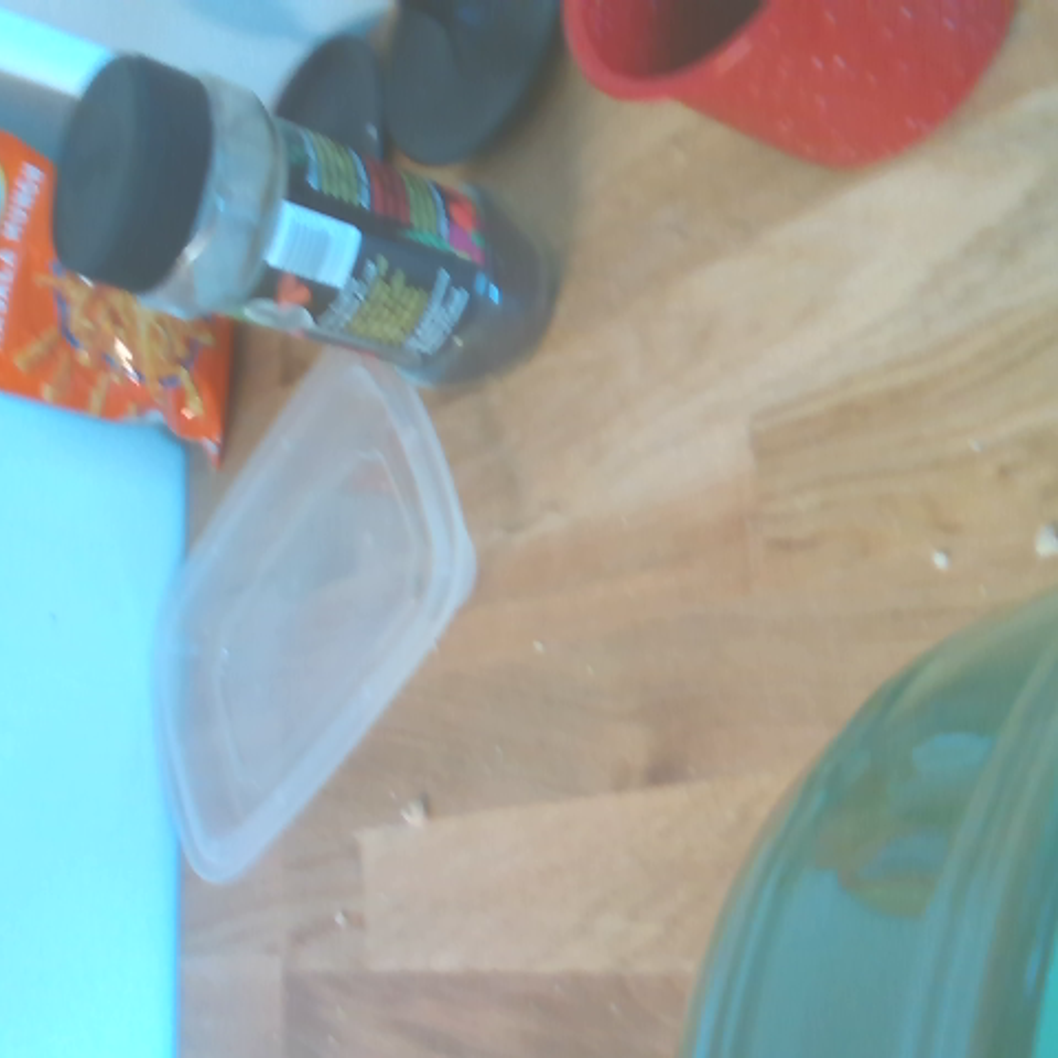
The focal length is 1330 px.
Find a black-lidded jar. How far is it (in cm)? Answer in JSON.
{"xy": [199, 203], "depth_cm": 35.1}
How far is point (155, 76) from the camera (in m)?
0.348
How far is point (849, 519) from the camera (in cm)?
33.1
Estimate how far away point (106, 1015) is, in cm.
56.0
